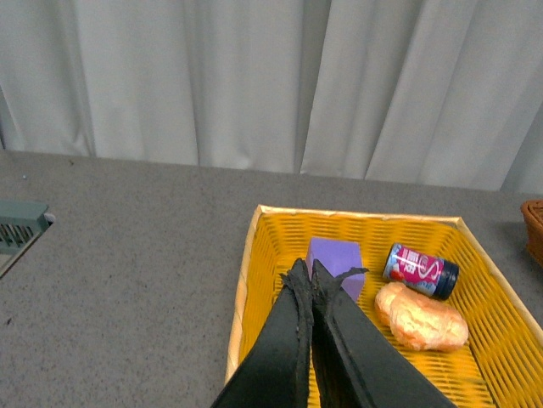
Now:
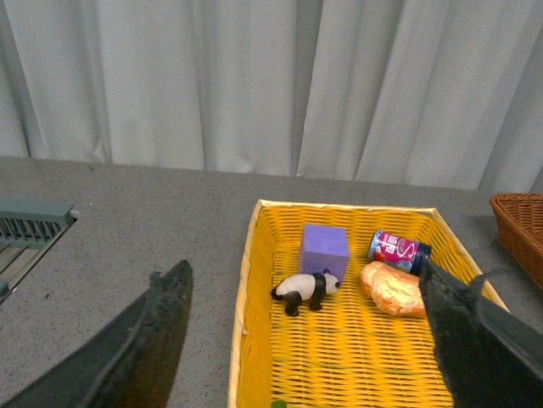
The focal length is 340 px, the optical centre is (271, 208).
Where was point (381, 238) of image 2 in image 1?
[399, 254]
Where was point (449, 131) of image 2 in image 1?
[473, 126]
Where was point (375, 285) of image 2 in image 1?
[395, 315]
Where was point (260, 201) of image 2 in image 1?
[259, 207]
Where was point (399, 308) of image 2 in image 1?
[423, 345]
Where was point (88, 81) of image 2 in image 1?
[65, 64]
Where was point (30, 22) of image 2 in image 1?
out of view
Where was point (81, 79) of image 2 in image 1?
[57, 62]
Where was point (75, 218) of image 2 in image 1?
[51, 222]
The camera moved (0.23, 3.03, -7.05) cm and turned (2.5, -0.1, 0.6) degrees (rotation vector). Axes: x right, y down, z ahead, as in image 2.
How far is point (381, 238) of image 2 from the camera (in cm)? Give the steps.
In image 1: (399, 254)
Lens distortion: small
Corrected for the turn = (399, 254) rotated by (-2.5, 0.1, -0.6) degrees = (401, 268)
Shift in y = 268 − 238 = 30 px
Pixels from centre = 268 − 208 = 60 px
Depth = (focal length × move down − pixels from centre × move ahead) ÷ shift = (340 × 3.03 − 60 × (-7.05)) ÷ 30 = (1030.2 − (-423)) ÷ 30 = 1453.2 ÷ 30 = 48.4 cm
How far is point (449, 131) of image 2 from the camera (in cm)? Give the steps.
In image 1: (473, 126)
Lens distortion: small
Corrected for the turn = (473, 126) rotated by (-2.5, 0.1, -0.6) degrees = (471, 139)
Shift in x = 471 − 449 = 22 px
Pixels from centre = 471 − 271 = 200 px
Depth = (focal length × move right − pixels from centre × move ahead) ÷ shift = (340 × 0.23 − 200 × (-7.05)) ÷ 22 = (78.2 − (-1410)) ÷ 22 = 1488.2 ÷ 22 = 67.6 cm
